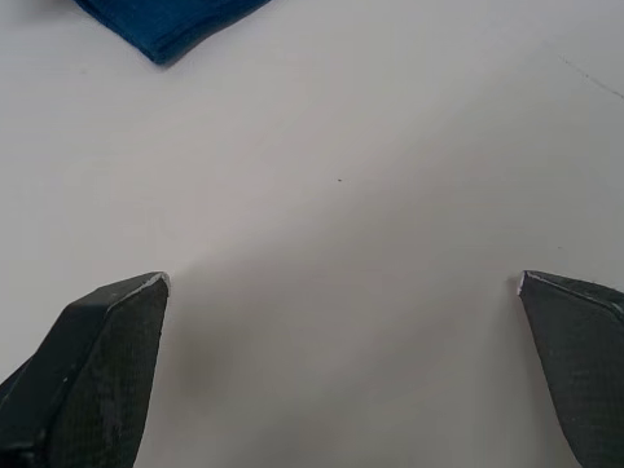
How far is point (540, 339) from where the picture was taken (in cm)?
9.4

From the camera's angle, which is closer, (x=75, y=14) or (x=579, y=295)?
(x=579, y=295)

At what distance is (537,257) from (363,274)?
3.5 centimetres

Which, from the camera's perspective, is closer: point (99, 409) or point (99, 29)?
point (99, 409)

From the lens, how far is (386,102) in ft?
0.400

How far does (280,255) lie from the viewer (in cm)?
10.8

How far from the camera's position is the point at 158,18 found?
0.430 ft

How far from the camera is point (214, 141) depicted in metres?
0.121

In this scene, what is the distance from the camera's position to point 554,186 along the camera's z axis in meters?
0.110

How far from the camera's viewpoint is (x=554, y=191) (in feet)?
0.360

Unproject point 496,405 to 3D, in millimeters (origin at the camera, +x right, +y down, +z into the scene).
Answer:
(34, 32, 95)

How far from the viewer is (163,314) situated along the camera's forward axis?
0.333 feet

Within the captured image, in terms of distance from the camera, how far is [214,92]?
0.415 ft

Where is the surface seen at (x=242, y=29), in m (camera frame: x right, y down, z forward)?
(-0.018, -0.054, 0.134)

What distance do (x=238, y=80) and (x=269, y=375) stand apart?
72 millimetres

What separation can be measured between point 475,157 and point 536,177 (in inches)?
0.53

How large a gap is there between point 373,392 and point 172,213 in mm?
57

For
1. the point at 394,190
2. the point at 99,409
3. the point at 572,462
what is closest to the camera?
the point at 99,409

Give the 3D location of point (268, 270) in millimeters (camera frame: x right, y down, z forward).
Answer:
(-9, 8, 107)

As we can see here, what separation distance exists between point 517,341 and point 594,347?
0.023m

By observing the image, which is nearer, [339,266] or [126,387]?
[126,387]

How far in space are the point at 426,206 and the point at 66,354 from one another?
7.6 centimetres

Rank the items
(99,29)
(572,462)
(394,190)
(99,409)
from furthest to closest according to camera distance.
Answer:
(99,29) > (394,190) > (572,462) > (99,409)
